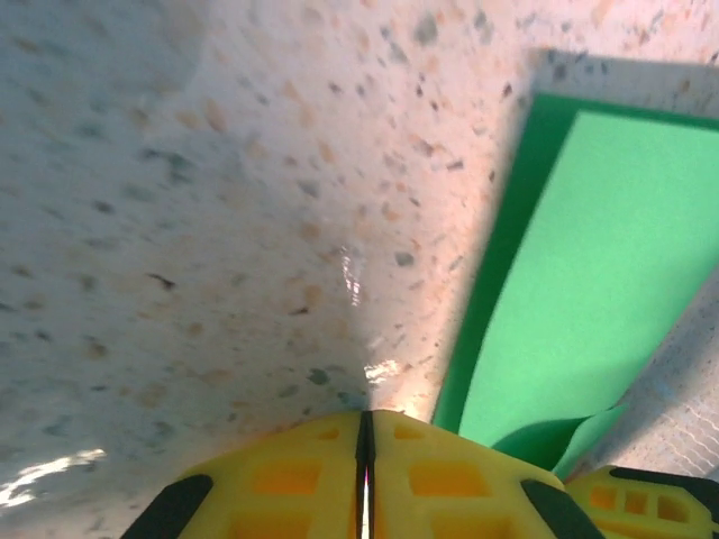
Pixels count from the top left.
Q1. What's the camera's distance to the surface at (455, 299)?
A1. 8.9 cm.

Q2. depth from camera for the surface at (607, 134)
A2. 7.4 cm.

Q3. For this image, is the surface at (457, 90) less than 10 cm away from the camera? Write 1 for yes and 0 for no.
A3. 1

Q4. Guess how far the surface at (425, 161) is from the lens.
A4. 6.8 cm.

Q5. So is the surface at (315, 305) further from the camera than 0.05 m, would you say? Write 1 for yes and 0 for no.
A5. 1

